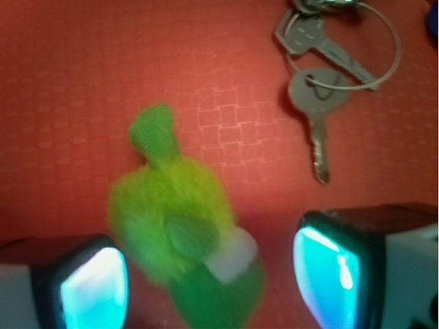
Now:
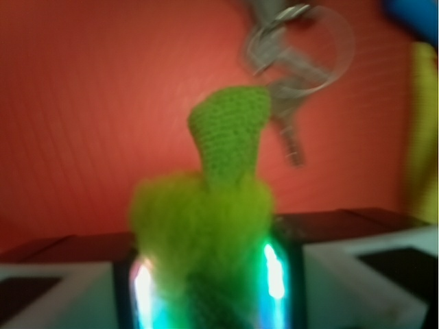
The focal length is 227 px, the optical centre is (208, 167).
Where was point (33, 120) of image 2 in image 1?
[21, 38]
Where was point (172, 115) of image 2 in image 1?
[181, 62]
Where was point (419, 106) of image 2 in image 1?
out of view
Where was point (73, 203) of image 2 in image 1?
[34, 143]
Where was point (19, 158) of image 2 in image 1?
out of view
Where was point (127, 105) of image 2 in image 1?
[130, 39]
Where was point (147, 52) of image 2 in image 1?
out of view
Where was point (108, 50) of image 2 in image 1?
out of view
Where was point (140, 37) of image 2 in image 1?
out of view
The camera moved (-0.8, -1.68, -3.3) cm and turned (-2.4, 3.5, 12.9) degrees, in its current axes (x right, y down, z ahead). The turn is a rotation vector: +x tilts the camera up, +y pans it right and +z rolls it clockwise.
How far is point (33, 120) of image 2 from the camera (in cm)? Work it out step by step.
Match in image 1: (21, 38)
Lens distortion: too large to triangulate
Estimated depth ≈ 12.1 cm
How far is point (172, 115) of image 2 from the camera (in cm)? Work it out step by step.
Match in image 1: (181, 62)
Lens distortion: small
Without the rotation = (181, 62) rotated by (2.4, -3.5, -12.9) degrees = (142, 60)
Parallax in y = 60 - 115 = -55 px
Pixels from centre = 60 - 167 = -107 px
Depth = (focal length · move down - pixels from centre · move ahead) / parallax = (227 · (-1.68) - (-107) · (-3.3)) / (-55) = (-381.36 - 353.1) / (-55) = -734.46 / (-55) = 13.4 cm
